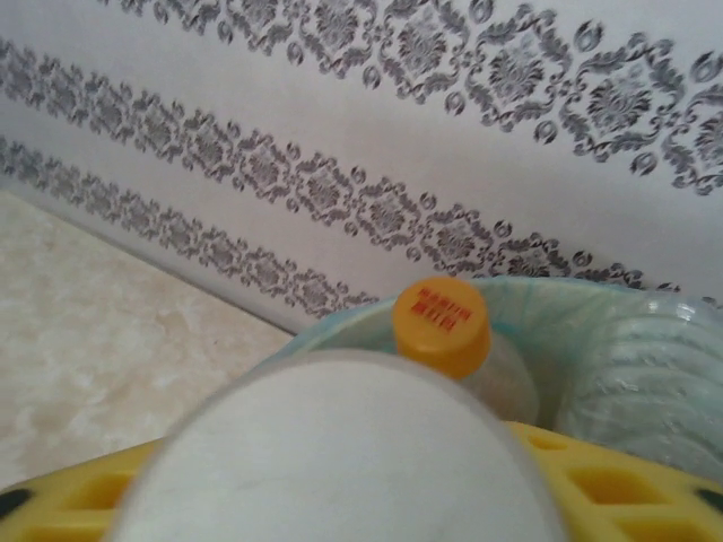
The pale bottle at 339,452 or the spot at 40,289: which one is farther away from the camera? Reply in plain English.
Comparing the spot at 40,289 and the pale bottle at 339,452, the more distant object is the spot at 40,289.
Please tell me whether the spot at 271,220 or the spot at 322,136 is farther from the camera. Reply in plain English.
For the spot at 271,220 versus the spot at 322,136, the deeper object is the spot at 271,220.
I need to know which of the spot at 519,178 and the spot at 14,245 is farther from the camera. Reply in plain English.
For the spot at 519,178 versus the spot at 14,245, the deeper object is the spot at 14,245.
